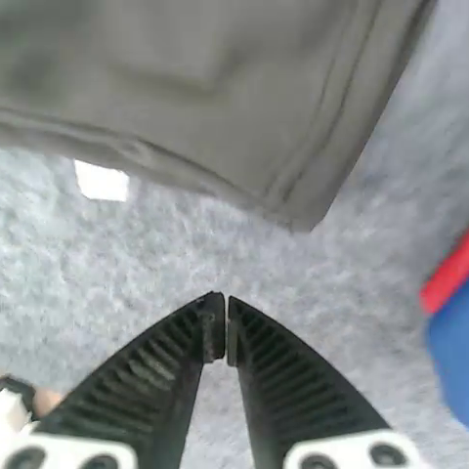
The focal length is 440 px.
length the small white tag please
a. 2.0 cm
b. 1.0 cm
a
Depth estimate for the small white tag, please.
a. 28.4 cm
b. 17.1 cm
b
